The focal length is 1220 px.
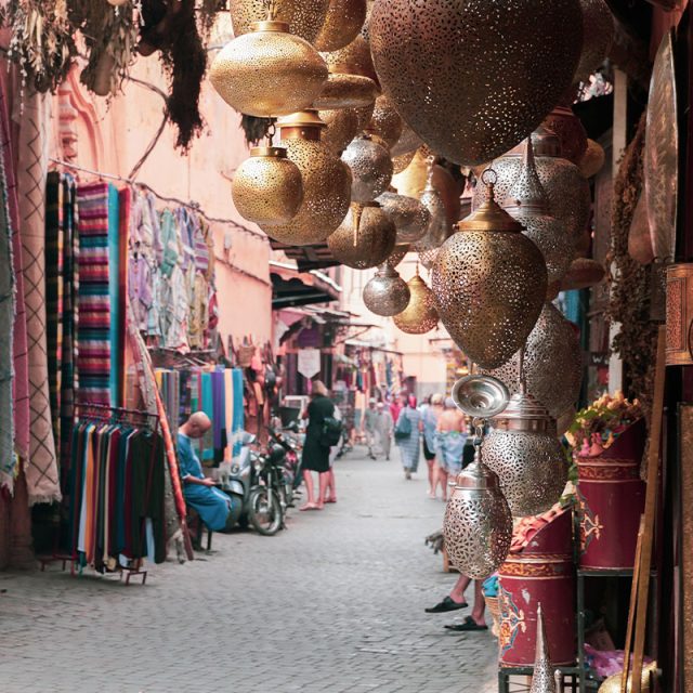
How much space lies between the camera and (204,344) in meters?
14.1

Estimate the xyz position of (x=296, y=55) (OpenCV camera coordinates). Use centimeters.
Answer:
(-6, -37, 154)

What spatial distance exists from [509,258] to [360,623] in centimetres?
717

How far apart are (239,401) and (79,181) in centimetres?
408

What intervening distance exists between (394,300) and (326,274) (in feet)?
71.3

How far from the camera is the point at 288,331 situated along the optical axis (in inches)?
1054

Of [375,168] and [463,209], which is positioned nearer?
[375,168]

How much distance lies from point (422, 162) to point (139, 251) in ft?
26.5

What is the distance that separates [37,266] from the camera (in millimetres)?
9016

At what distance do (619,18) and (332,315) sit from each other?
2324cm

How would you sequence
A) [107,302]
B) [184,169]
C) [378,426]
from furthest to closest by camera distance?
[378,426] → [184,169] → [107,302]

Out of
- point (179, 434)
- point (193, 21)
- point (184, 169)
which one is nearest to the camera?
point (193, 21)

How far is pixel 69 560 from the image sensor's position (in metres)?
9.84

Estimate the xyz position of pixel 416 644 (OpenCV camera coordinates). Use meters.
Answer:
(0.44, 1.86, 7.60)

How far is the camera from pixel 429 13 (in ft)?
3.43

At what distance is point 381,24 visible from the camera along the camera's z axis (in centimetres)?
109

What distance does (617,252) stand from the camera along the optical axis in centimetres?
430

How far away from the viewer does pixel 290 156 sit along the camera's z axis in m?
1.81

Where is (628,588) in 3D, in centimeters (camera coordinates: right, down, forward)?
(105, 90, 453)

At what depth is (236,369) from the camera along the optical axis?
14.6 meters

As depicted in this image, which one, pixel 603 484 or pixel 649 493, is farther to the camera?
pixel 603 484

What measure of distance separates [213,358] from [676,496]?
12.8 meters

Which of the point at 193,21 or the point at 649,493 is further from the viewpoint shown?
the point at 193,21
